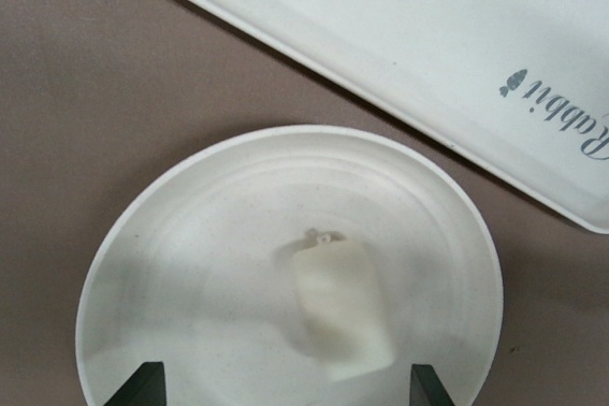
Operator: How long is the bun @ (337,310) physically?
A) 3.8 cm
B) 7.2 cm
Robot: B
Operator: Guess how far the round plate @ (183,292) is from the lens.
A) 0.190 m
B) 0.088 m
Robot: A
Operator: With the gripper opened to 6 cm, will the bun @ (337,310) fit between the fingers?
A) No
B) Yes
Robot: B
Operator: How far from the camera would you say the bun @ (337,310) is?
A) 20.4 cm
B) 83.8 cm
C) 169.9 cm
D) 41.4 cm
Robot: A
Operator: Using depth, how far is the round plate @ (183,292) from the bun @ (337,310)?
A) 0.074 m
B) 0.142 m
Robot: A
